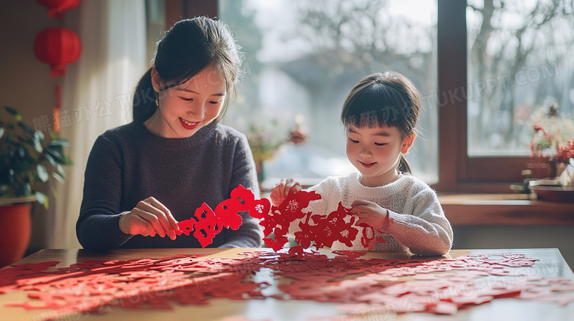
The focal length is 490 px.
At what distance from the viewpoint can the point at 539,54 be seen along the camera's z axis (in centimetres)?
237

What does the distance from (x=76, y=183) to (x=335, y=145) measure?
135 cm

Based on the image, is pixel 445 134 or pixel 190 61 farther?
pixel 445 134

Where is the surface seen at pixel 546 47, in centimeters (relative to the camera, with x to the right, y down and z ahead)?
(126, -55, 237)

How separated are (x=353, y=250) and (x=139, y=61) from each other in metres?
1.75

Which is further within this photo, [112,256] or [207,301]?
[112,256]

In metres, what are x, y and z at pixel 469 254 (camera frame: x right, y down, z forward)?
(0.43, 0.22, 1.13)

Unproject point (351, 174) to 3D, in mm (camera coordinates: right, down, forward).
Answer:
(190, 41, 1437)

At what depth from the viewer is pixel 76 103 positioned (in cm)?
241

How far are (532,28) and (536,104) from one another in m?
0.37

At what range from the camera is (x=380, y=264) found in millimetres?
1042

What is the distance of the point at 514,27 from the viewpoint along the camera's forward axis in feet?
7.83

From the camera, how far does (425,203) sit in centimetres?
124

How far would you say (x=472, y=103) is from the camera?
2.44 metres

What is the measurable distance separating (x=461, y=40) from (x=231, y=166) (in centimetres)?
146

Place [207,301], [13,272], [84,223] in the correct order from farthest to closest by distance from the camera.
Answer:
1. [84,223]
2. [13,272]
3. [207,301]

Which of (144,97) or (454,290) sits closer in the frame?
(454,290)

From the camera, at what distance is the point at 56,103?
255cm

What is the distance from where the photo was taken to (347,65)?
2602 mm

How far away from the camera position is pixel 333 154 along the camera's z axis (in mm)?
2691

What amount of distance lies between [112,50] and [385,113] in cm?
166

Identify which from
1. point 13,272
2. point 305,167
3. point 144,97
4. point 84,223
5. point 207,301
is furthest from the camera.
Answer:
point 305,167

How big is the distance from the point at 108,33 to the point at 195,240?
1.40 meters
